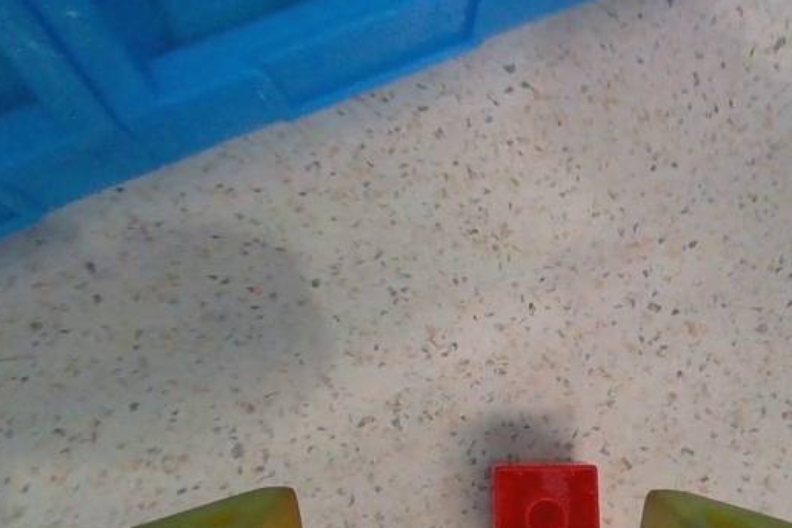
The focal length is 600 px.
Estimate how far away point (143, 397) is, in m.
0.204
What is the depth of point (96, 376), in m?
0.205
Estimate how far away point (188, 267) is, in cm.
21.2
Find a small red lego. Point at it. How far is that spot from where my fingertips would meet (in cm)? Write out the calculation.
Where the fingertips would meet: at (467, 522), depth ≈ 9.3 cm
Small red lego: at (546, 517), depth ≈ 18.1 cm
Forward = object depth − fingertip depth = 18.1 − 9.3 = 8.8 cm
Right of the fingertips ≈ 2.5 cm
Down from the fingertips ≈ 3.1 cm
Straight-line distance = √(forward² + right² + down²) = √(8.8² + 2.5² + 3.1²) = 9.7 cm
